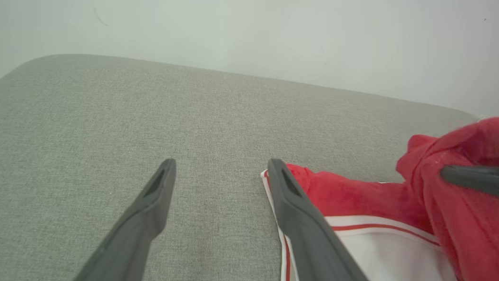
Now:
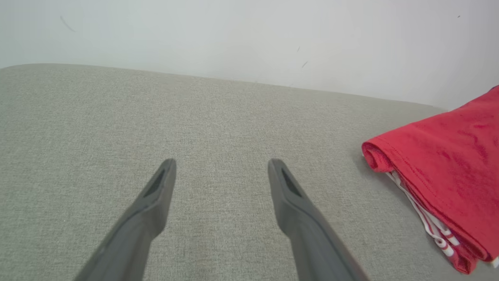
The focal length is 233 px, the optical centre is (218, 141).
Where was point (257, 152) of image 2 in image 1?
[283, 142]
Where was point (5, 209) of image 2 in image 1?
[57, 181]
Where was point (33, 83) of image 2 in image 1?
[72, 71]
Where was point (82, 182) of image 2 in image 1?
[124, 160]
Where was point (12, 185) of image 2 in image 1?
[61, 160]
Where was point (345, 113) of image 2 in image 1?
[367, 111]
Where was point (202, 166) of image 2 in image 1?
[233, 152]
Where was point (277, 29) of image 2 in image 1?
[300, 28]
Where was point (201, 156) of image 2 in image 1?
[231, 143]
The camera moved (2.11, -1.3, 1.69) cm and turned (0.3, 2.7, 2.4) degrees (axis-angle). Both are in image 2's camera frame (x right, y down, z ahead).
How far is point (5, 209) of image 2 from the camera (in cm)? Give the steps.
Match in image 1: (57, 181)
Lens distortion: too large to triangulate
Depth ~ 18.6 cm
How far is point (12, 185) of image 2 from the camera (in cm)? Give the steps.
Match in image 1: (61, 160)
Lens distortion: too large to triangulate
Depth ~ 20.2 cm
